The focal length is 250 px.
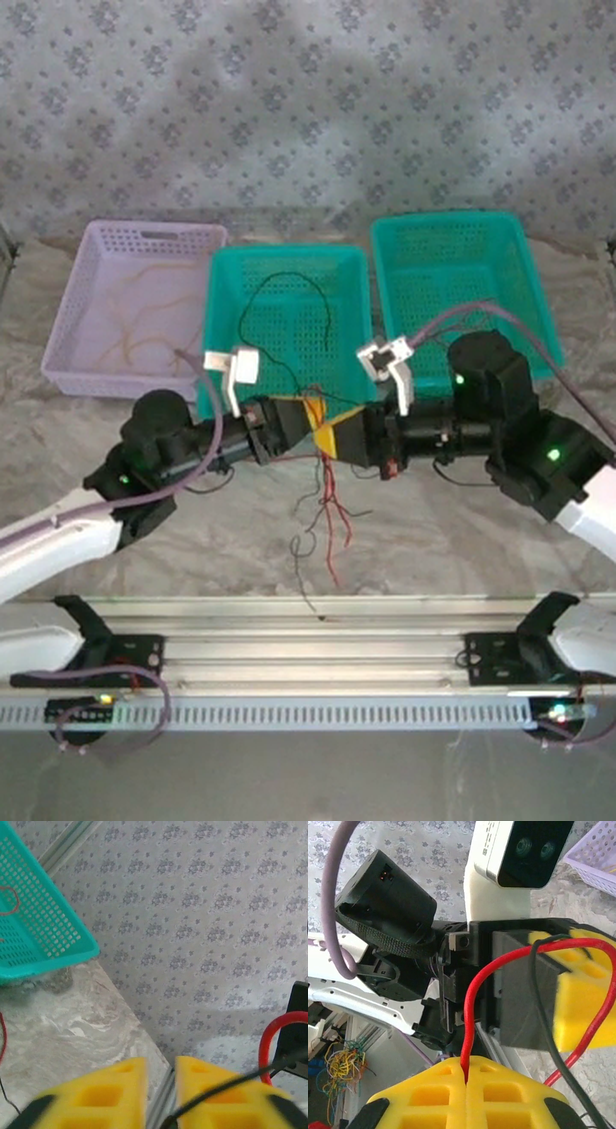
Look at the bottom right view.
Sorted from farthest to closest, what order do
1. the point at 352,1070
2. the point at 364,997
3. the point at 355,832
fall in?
the point at 352,1070, the point at 355,832, the point at 364,997

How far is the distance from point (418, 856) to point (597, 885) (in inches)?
16.15

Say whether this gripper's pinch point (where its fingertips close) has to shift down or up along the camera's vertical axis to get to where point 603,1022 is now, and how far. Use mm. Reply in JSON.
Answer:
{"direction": "up", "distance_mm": 18}

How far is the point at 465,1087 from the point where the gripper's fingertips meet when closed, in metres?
0.024

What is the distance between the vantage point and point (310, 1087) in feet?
10.021

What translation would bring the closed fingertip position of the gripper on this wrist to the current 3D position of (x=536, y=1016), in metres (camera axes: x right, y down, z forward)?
(0.030, -0.018, 0.012)

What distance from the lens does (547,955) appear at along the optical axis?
0.102m

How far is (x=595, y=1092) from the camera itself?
336 millimetres

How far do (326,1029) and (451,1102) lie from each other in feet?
4.489

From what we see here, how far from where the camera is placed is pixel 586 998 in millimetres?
92

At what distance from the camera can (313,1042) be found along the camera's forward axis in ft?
3.917

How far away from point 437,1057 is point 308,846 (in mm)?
552

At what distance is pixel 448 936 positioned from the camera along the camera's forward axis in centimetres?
14.1

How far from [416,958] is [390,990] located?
74mm

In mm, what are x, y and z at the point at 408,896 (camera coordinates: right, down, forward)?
(-38, -56, 179)

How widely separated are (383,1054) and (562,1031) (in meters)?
0.774

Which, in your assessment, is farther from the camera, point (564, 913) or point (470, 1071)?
point (564, 913)

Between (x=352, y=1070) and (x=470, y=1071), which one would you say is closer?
(x=470, y=1071)

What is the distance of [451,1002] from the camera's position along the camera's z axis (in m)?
0.147

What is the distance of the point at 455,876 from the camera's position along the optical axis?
2.177ft

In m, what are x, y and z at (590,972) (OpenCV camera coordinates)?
(0.053, -0.001, 0.103)

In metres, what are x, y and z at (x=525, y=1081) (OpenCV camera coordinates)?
(0.018, 0.031, 0.071)

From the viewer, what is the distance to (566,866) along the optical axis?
0.622 meters

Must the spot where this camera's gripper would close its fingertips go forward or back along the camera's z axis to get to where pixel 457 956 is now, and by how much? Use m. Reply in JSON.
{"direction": "forward", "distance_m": 0.050}

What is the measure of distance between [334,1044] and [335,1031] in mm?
58

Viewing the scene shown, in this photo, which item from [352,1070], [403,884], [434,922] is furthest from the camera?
[352,1070]
